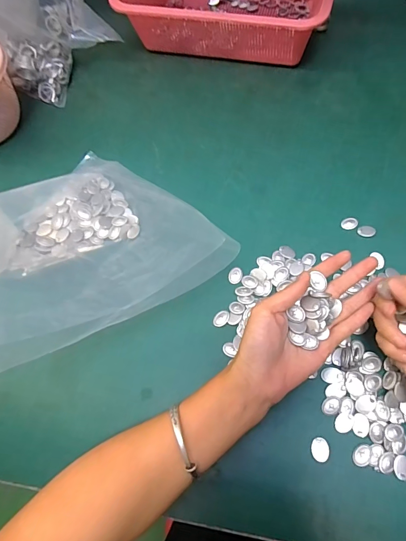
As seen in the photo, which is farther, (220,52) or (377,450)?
(220,52)

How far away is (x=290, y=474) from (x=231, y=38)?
58.3cm

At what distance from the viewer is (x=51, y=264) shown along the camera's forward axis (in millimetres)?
418

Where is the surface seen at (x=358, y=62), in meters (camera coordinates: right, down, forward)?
(0.235, -0.312, 0.521)

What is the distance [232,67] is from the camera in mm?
545

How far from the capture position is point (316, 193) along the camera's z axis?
1.400 ft

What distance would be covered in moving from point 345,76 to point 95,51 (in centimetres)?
38.4

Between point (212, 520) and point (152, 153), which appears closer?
point (212, 520)

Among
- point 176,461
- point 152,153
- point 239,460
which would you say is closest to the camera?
point 176,461

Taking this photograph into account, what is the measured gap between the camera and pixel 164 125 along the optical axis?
50.8 centimetres

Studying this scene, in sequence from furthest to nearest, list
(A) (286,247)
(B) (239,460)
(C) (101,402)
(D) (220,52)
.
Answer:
(D) (220,52) > (A) (286,247) > (C) (101,402) > (B) (239,460)

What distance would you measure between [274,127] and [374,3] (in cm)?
31.3

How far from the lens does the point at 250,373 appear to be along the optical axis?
0.284m

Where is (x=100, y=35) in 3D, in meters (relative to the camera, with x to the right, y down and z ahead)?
(-0.142, -0.331, 0.528)

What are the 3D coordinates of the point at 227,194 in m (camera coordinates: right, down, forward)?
(0.032, -0.094, 0.444)

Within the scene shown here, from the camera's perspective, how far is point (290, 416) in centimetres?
31.9

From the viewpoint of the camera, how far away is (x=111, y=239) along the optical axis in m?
0.429

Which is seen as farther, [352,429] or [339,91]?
[339,91]

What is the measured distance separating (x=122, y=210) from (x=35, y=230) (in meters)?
0.106

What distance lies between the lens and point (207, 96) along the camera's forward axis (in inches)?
20.61

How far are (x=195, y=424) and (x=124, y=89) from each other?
48.0 centimetres

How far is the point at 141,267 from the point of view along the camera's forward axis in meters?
0.360

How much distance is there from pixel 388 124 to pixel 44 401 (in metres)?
0.528
